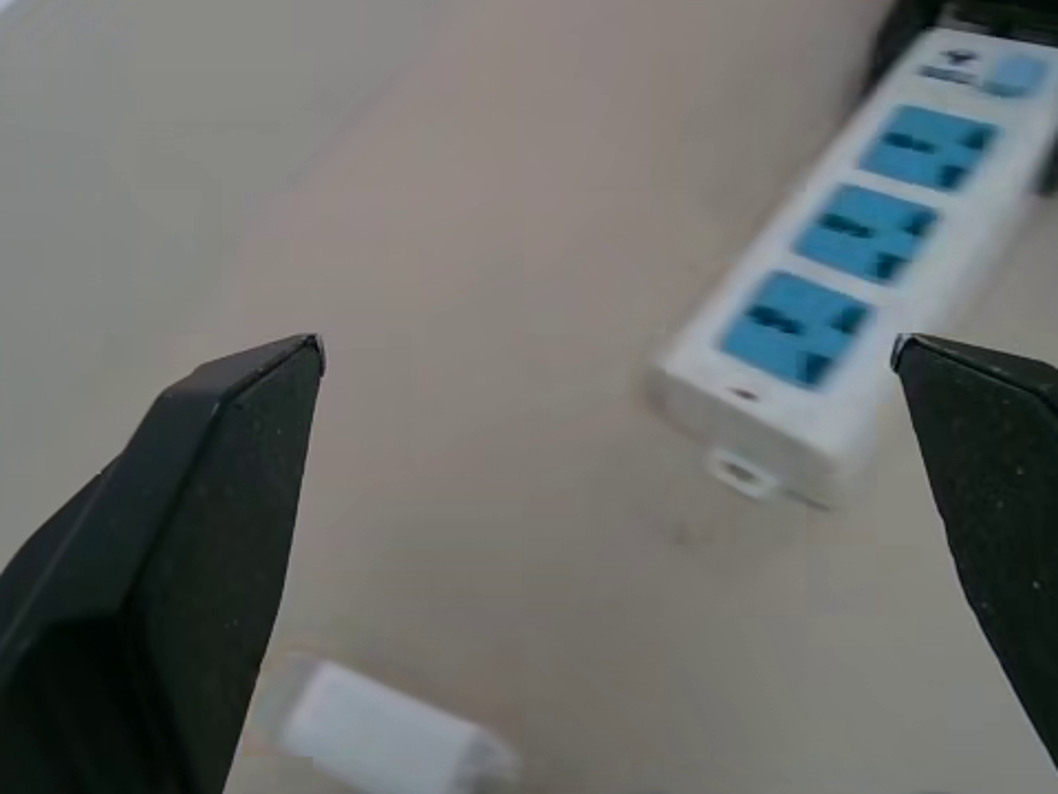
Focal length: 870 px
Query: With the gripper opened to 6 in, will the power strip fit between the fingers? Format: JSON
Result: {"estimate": true}
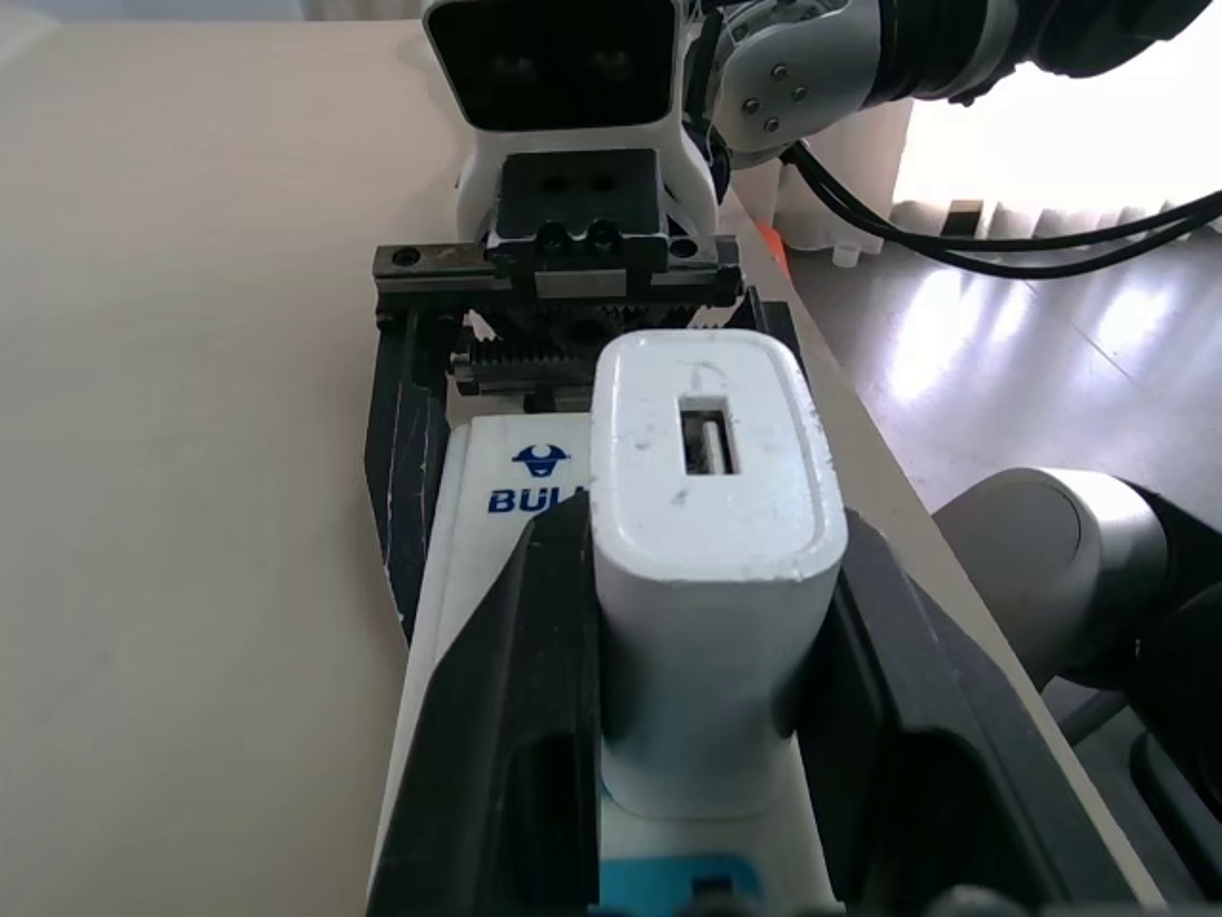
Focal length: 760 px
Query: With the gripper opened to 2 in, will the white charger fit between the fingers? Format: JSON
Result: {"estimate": true}
